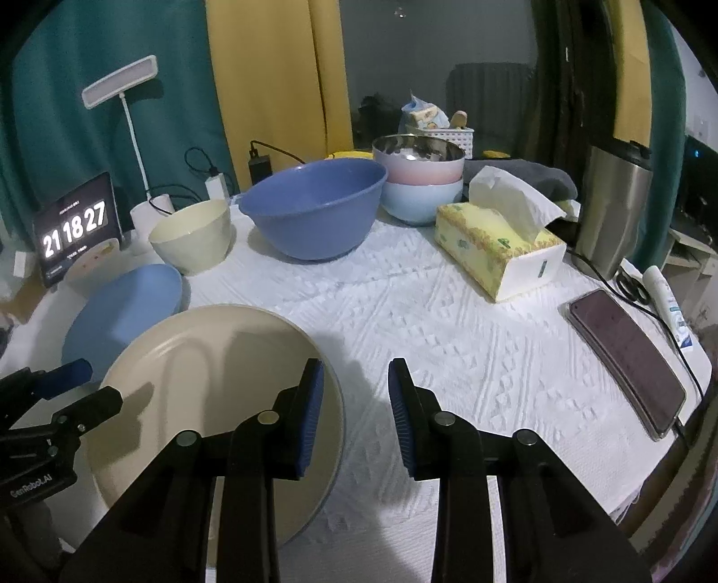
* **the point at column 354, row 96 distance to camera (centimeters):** 59.1
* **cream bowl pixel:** column 193, row 238
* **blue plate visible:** yes
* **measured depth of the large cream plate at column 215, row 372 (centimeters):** 19.0
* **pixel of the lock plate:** no lock plate in this image
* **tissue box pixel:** column 497, row 247
